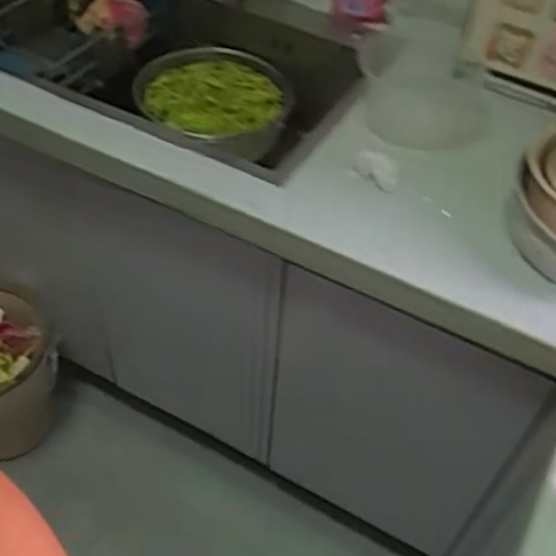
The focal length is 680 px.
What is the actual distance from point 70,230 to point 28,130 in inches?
9.19

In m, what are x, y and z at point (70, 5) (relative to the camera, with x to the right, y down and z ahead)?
(-0.354, -0.461, 1.218)

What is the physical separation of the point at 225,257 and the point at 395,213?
0.855 ft

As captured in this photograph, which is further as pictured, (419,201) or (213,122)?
(213,122)

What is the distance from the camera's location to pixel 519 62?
1.010 metres

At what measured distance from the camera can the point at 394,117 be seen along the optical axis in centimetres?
101.8

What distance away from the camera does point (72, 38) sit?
1.246 metres

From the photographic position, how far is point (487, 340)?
2.572ft

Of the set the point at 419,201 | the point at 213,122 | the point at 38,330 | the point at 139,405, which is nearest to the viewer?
the point at 419,201

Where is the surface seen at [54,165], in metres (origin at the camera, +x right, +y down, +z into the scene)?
(-0.323, -0.161, 1.010)

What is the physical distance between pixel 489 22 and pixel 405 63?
166 millimetres

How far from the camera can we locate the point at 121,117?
0.972 metres

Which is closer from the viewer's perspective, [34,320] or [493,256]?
[493,256]

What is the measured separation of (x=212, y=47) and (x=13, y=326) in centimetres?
65.3

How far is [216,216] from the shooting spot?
898mm

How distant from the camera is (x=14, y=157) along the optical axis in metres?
1.051

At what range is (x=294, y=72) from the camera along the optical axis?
118.7cm

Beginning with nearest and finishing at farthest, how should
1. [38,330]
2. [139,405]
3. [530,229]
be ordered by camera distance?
[530,229], [38,330], [139,405]

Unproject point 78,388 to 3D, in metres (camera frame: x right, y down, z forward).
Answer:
(-0.472, 0.262, 1.599)

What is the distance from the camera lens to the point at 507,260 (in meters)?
0.830

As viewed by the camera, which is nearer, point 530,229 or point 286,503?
point 530,229

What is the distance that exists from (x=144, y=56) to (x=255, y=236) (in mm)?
505

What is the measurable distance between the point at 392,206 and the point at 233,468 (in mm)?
806
